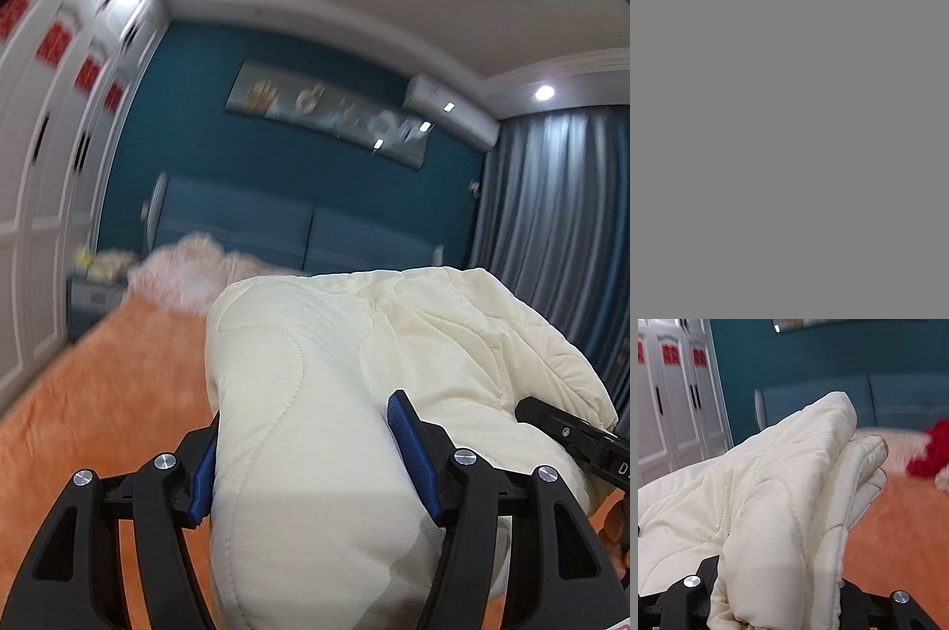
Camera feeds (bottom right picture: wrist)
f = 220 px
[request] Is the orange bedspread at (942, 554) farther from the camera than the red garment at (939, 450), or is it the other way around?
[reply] The farther one is the red garment.
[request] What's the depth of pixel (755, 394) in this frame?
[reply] That's 189.3 cm.
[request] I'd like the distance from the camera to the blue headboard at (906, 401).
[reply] It's roughly 139.4 cm from the lens.
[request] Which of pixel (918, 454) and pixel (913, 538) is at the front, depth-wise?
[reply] It looks like pixel (913, 538) is nearer.
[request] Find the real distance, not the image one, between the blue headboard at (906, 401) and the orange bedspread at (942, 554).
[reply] ~122.3 cm
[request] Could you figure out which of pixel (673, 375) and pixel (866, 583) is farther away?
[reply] Pixel (673, 375) is further away.
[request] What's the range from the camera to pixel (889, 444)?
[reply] Estimated at 118.5 cm.
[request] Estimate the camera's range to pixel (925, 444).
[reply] About 111.9 cm.
